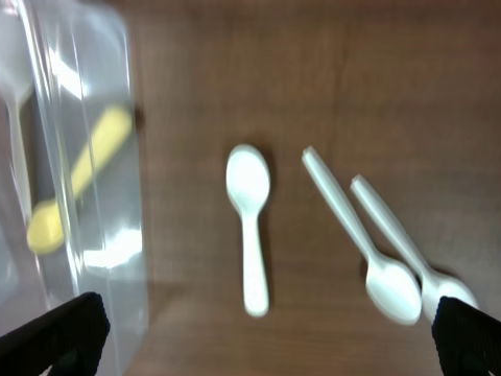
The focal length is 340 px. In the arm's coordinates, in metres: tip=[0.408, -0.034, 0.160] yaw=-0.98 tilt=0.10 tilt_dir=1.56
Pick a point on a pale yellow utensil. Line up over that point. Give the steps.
Pale yellow utensil: pixel (113, 128)
Where the gripper would land: (289, 150)
Gap right in the picture ≈ -0.131 m
Gap up in the picture ≈ 0.015 m
Picture right, in the arm's axes = (cos(yaw), sin(yaw)) = (cos(-0.98), sin(-0.98)) = (0.557, -0.830)
Picture up, in the arm's axes = (-sin(yaw), cos(yaw)) = (0.830, 0.557)
Move = gap right · picture right + gap up · picture up = -0.131 · (0.557, -0.830) + 0.015 · (0.830, 0.557) = (-0.061, 0.117) m
Goal = tip + move = (0.408, -0.034) + (-0.061, 0.117) = (0.347, 0.083) m
Distance to move = √((-0.061)² + 0.117²) = 0.132 m
Lined up before moving (within 0.02 m)? 0.132 ≥ 0.02, so no
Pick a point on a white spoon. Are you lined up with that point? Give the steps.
White spoon: pixel (247, 175)
Where the gripper would land: (289, 150)
Gap right in the picture ≈ -0.030 m
Gap up in the picture ≈ -0.018 m
Picture right, in the arm's axes = (cos(yaw), sin(yaw)) = (cos(-0.98), sin(-0.98)) = (0.557, -0.830)
Picture up, in the arm's axes = (-sin(yaw), cos(yaw)) = (0.830, 0.557)
Move = gap right · picture right + gap up · picture up = -0.030 · (0.557, -0.830) + (-0.018) · (0.830, 0.557) = (-0.032, 0.015) m
Goal = tip + move = (0.408, -0.034) + (-0.032, 0.015) = (0.376, -0.019) m
Distance to move = √((-0.032)² + 0.015²) = 0.035 m
Lined up (within 0.02 m)? 0.035 ≥ 0.02, so no
